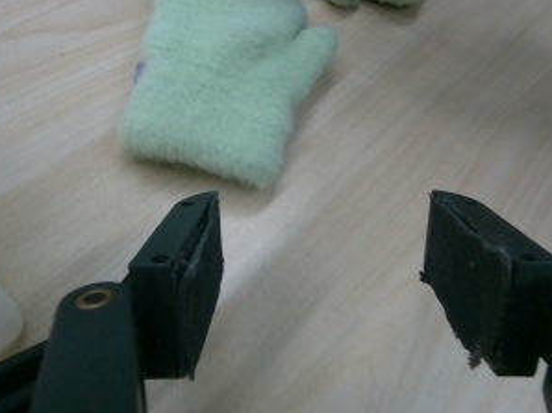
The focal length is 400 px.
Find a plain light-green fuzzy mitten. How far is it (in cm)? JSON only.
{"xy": [236, 56], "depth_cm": 16.2}
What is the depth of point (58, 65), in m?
0.167
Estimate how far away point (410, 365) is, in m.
0.132
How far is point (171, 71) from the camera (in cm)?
15.2
